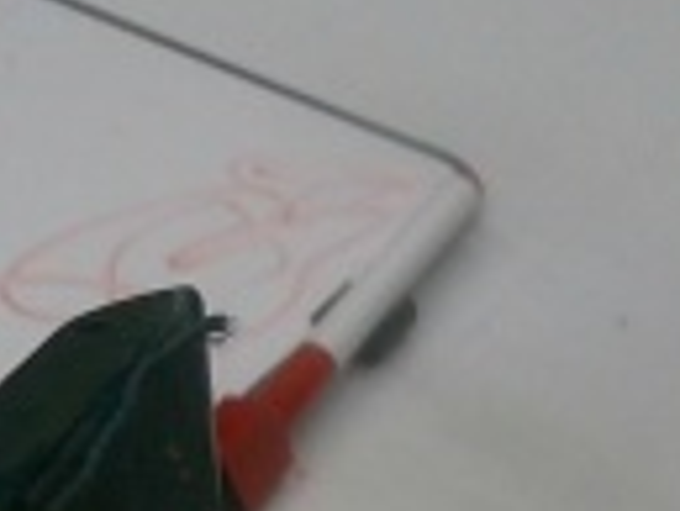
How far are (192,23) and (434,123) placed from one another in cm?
9.0

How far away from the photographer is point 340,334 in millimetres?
249

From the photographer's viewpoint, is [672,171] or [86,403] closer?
[86,403]

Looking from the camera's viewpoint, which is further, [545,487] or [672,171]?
[672,171]

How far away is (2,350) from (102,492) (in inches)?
7.09

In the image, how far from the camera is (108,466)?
7.9 centimetres

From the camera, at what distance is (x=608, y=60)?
38.4cm

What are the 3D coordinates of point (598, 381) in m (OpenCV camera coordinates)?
(0.059, 0.029, 0.256)

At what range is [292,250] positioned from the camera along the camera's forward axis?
0.929ft

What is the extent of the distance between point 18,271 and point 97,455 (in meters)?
0.202

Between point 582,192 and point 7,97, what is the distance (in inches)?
6.27

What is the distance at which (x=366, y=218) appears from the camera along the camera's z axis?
296 millimetres

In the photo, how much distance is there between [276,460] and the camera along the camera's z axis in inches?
8.88

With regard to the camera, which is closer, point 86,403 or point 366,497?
point 86,403

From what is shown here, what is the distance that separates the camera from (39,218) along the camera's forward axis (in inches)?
11.31

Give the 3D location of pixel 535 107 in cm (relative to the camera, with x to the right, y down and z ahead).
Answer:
(6.2, -4.6, 35.6)

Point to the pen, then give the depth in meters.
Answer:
(329, 371), 0.242 meters

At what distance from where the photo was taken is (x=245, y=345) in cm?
25.5
